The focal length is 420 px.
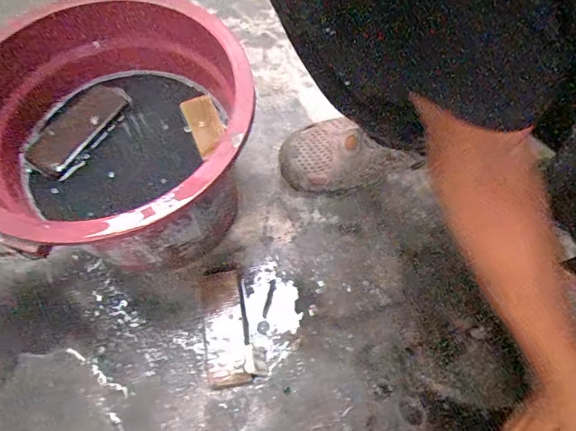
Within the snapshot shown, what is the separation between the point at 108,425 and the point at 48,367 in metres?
0.103

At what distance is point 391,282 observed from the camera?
1.775 feet

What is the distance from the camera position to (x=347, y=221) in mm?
575

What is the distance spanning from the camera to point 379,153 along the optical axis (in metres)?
0.557

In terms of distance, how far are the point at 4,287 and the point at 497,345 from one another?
2.035ft

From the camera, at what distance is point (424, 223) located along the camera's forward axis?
0.576 meters

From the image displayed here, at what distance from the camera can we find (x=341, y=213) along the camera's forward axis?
0.579 m

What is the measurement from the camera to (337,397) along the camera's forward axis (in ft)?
1.580

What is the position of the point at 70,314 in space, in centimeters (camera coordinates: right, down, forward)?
(-27.0, 12.3, 52.0)

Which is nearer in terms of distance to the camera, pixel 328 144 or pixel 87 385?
pixel 87 385

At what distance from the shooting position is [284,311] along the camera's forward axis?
0.522 m

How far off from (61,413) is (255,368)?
8.86 inches

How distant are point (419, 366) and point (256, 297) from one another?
213 mm

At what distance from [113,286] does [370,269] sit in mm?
329

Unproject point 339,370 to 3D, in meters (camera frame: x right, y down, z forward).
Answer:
(0.061, 0.183, 0.495)

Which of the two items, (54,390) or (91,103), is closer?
(54,390)

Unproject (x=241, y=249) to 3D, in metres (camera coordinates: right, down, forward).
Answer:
(-0.061, 0.045, 0.557)

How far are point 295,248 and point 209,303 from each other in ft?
0.431

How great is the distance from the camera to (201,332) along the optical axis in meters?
0.503

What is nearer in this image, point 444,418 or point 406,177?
point 444,418

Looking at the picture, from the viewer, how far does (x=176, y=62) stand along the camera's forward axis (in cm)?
48.0
